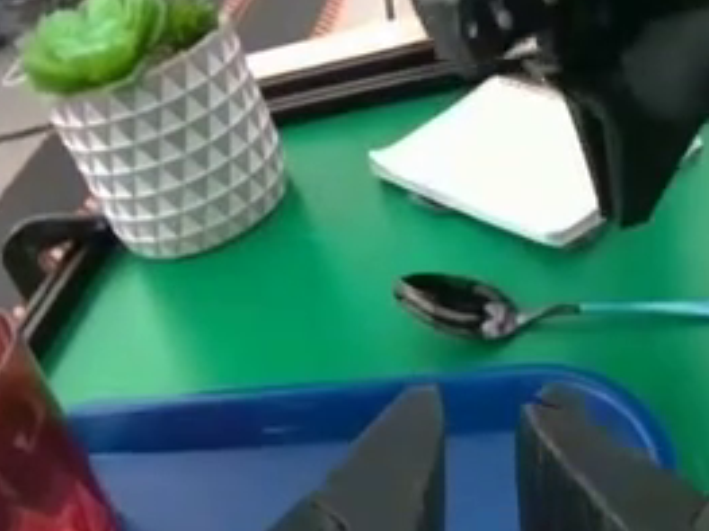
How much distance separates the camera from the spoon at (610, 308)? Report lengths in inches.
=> 18.3 inches
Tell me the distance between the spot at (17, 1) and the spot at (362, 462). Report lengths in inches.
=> 207.7 inches
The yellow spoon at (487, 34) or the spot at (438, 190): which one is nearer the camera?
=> not in frame
